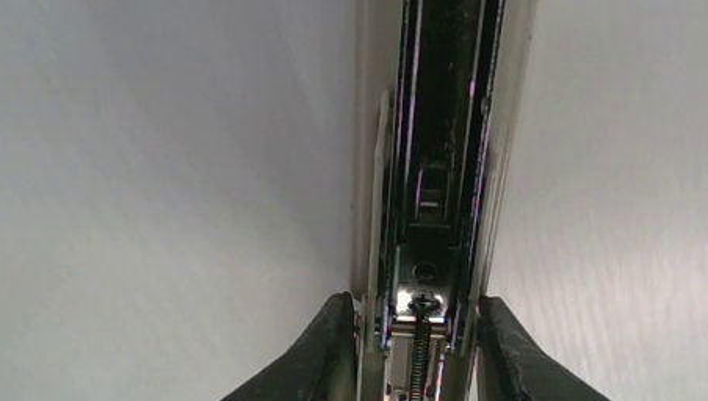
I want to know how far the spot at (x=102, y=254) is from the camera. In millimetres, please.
approx. 166 millimetres
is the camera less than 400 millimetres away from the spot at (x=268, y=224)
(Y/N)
Y
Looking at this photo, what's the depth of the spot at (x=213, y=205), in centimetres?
approx. 15.7 centimetres
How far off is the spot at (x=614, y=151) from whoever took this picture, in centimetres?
approx. 13.9 centimetres
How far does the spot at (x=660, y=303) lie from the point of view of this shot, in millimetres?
approx. 154 millimetres
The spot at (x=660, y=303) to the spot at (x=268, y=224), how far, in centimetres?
approx. 9.4 centimetres
